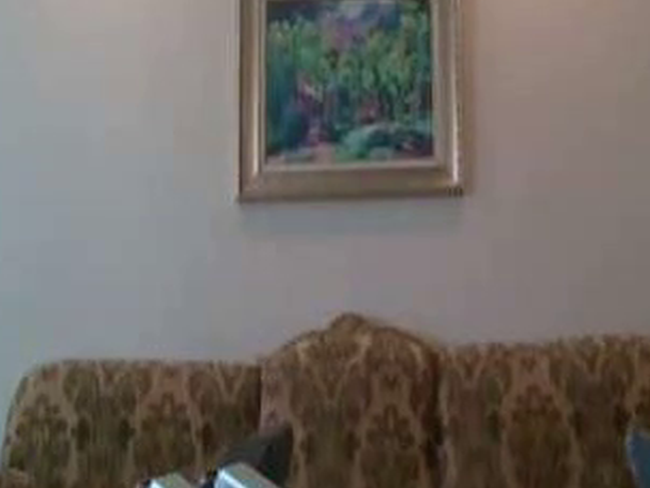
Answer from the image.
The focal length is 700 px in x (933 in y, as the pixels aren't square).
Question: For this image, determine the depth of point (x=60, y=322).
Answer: Roughly 2466mm from the viewpoint.

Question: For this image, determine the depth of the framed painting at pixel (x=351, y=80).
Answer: Roughly 2469mm from the viewpoint.

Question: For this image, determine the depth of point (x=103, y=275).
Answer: Roughly 2473mm from the viewpoint.

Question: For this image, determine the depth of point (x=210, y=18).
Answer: Roughly 2563mm from the viewpoint.

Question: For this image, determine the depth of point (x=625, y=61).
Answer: Roughly 2353mm from the viewpoint.

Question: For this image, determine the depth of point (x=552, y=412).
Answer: Roughly 1953mm from the viewpoint.

